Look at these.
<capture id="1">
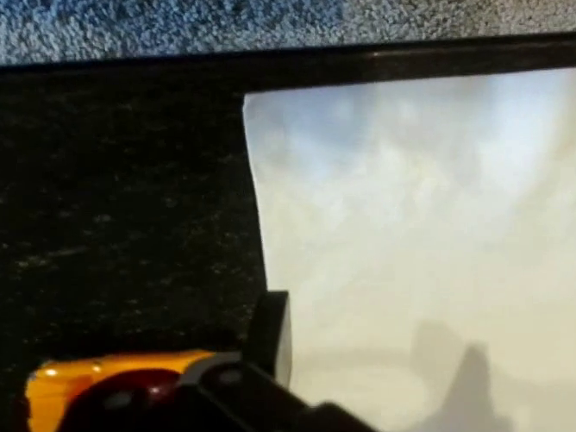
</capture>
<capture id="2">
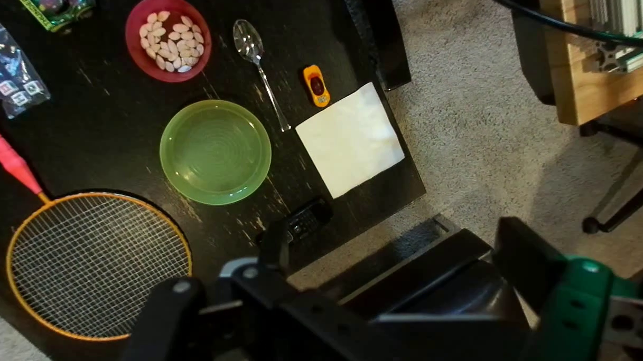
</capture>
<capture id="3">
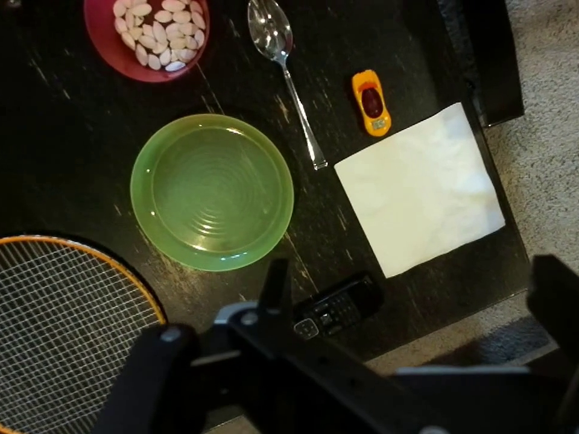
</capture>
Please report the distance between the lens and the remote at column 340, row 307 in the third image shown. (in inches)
22.1
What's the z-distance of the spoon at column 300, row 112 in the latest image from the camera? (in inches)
20.0
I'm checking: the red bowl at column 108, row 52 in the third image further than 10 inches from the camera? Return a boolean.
true
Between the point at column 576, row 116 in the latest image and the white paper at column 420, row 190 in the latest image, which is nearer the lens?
white paper at column 420, row 190 in the latest image
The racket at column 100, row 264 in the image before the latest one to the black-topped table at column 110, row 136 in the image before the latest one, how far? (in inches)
9.3
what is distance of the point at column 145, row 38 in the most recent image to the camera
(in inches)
19.4
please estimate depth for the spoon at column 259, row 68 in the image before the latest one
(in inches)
26.0
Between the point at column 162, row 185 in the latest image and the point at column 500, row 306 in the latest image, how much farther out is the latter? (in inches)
16.8
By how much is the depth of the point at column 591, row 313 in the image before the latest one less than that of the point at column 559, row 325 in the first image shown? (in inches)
5.6
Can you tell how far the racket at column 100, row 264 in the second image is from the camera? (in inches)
27.4
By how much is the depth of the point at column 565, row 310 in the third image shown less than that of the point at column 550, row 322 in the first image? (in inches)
4.0
